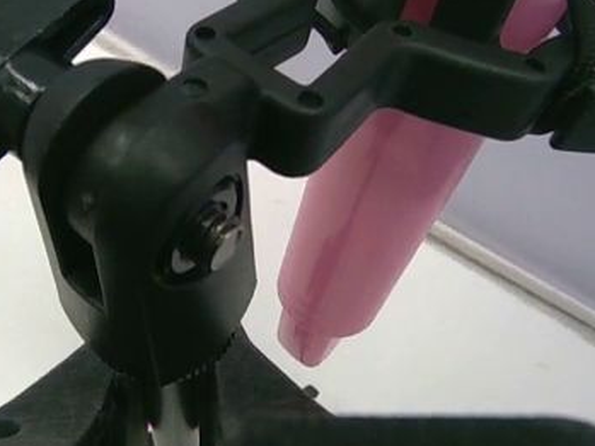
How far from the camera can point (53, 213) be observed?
0.075 metres

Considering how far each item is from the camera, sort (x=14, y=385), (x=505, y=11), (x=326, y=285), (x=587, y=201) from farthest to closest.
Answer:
(x=587, y=201)
(x=14, y=385)
(x=326, y=285)
(x=505, y=11)

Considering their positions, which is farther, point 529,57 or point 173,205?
point 529,57

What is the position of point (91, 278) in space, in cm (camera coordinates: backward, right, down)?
(-8.2, -2.6, 0.7)

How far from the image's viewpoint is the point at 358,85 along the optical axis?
0.332 feet

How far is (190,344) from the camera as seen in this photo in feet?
0.292

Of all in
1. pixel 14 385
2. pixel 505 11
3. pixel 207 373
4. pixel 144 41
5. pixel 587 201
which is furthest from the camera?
pixel 144 41

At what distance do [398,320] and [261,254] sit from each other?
9.9 cm

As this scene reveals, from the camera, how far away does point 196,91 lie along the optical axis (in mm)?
80

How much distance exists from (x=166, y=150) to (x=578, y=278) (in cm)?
45.8

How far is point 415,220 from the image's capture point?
6.58 inches

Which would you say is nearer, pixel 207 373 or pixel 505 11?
pixel 207 373

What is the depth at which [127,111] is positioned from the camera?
0.074m

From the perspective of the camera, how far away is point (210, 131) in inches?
2.99

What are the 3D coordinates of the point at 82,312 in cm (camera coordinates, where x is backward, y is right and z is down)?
(-8.3, -2.7, 1.1)

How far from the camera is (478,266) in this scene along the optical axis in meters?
0.488

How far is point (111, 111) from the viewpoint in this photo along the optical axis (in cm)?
7.4

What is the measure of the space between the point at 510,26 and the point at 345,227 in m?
0.061

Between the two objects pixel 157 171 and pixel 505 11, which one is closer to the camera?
pixel 157 171

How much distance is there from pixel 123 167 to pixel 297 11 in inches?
2.33

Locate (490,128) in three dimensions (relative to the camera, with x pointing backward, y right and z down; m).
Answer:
(-0.116, 0.032, -0.016)

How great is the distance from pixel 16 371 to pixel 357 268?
0.921 ft

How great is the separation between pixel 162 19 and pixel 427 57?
0.452 metres
